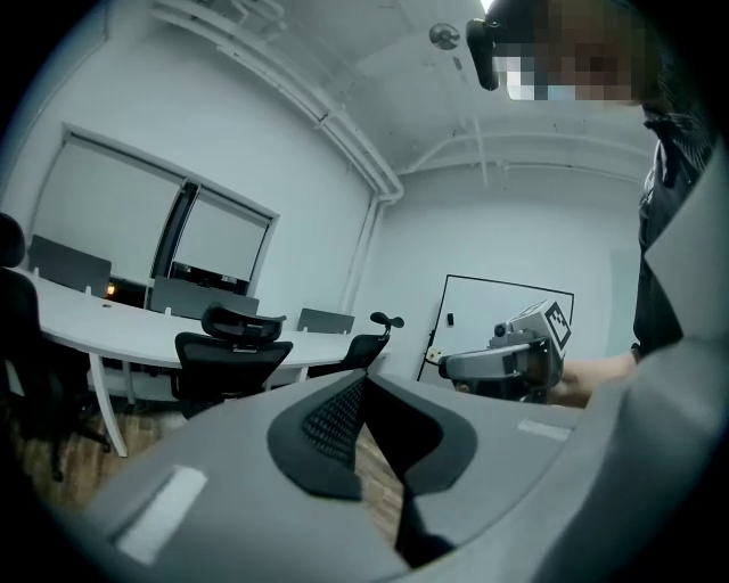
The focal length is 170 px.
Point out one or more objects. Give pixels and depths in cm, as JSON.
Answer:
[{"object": "chair", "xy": [234, 359], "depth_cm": 57.9}]

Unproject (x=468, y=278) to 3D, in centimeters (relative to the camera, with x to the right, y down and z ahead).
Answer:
(102.0, -9.8, 151.0)

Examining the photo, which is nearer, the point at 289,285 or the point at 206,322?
the point at 206,322

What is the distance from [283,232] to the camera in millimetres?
1462

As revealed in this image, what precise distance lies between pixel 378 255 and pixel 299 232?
3.871ft

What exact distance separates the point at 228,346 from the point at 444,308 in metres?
1.671

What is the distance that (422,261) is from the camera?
6.740 ft

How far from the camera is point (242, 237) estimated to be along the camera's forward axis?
1337mm

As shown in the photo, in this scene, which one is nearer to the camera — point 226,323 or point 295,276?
point 226,323

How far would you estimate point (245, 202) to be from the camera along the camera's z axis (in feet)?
3.995

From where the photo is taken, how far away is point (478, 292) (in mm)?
1431

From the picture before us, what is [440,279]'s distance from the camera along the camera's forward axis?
1.892 meters

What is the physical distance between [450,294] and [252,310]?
5.907 ft

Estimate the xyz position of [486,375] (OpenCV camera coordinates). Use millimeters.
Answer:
(110, 77, 124)

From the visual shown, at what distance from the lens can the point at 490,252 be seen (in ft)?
5.352

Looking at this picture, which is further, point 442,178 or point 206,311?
point 442,178

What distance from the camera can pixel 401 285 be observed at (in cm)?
213.2

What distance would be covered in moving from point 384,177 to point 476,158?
125.7 centimetres
